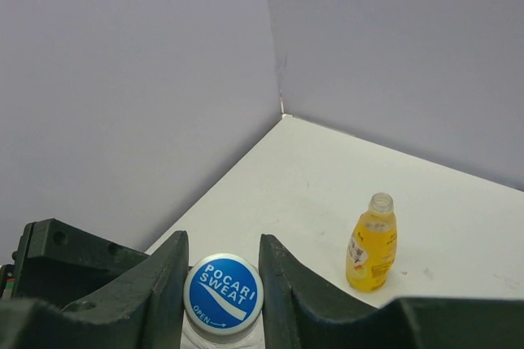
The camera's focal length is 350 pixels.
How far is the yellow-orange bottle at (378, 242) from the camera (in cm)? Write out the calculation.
Real span ≈ 6.6 cm
Edge pixels: (351, 238), (396, 246)
Apparent span = √((396 − 351)² + (246 − 238)²) = 46 px
Depth = focal length × real span ÷ apparent span = 350 × 6.6 ÷ 46 = 50.2 cm
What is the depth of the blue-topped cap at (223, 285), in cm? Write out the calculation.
Real span ≈ 2.8 cm
Edge pixels: (223, 253), (223, 335)
Apparent span = 335 − 253 = 82 px
Depth = focal length × real span ÷ apparent span = 350 × 2.8 ÷ 82 = 12.0 cm
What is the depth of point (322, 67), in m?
0.801
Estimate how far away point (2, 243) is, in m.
0.536
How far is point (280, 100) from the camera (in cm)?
95.0
